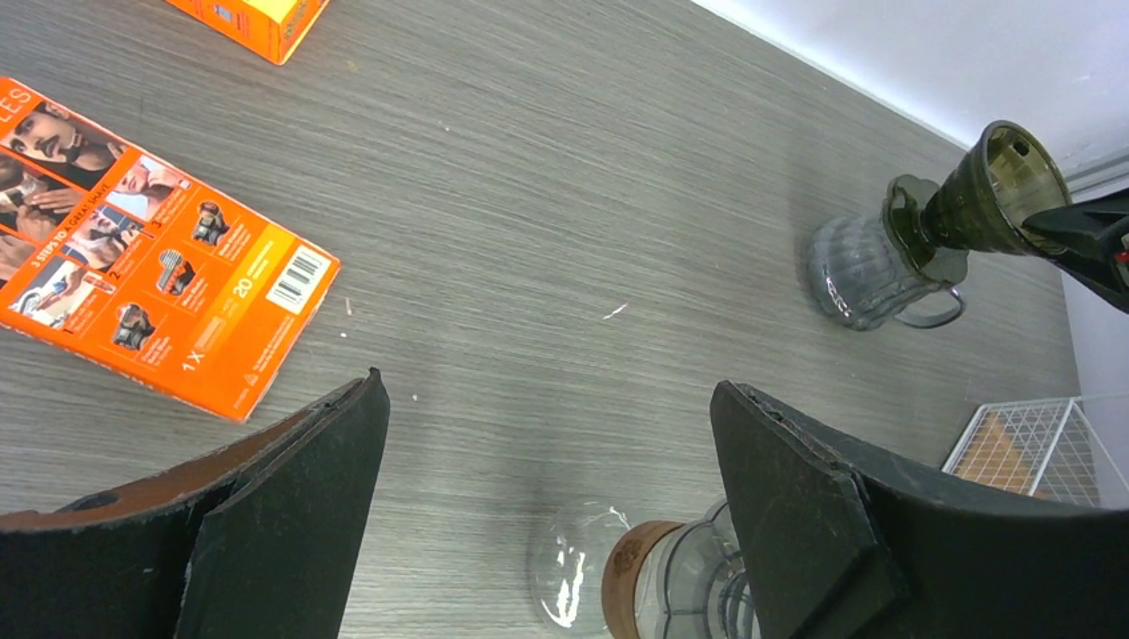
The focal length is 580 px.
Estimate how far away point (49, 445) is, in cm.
26.9
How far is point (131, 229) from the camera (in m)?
0.282
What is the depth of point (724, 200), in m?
0.507
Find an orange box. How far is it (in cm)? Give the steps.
Position in the image: (160, 306)
Edges: (74, 353), (174, 166)
Apparent size = sqrt((174 - 74)^2 + (353 - 166)^2) = 212 px
Physical size ≈ 10.3 cm
Depth = focal length * physical size / apparent size = 580 * 10.3 / 212 = 28.2 cm
